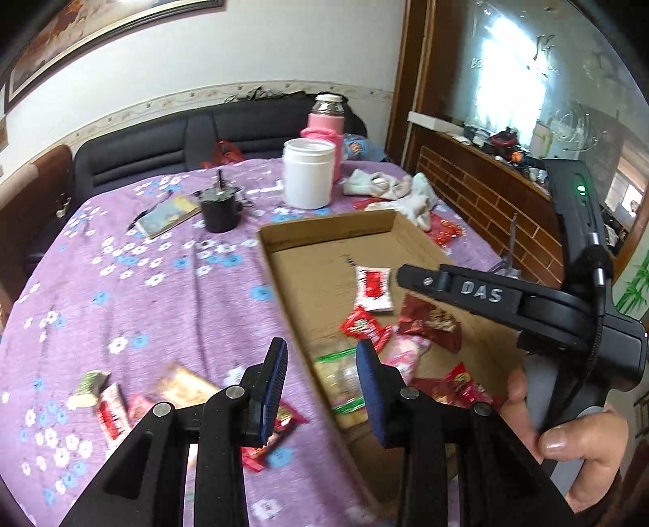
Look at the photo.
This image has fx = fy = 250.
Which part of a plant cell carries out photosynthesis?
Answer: The chloroplast carries out photosynthesis.
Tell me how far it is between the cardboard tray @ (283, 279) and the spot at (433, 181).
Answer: About 44.8 inches
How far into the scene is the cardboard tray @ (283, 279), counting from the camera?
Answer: About 11.1 inches
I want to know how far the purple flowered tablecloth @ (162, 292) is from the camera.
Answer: About 9.9 inches
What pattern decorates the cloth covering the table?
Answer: White and blue flowers
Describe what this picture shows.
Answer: A hand-held black gripper is held over a cloth-covered table with an open cardboard box of small snack packets, more packets around it, a white tub and a pair of gloves.
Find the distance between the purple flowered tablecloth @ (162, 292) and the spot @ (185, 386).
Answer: About 5.1 inches
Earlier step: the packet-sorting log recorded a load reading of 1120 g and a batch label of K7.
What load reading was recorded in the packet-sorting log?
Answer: The recorded load reading was 1120 g.
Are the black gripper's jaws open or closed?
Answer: Open
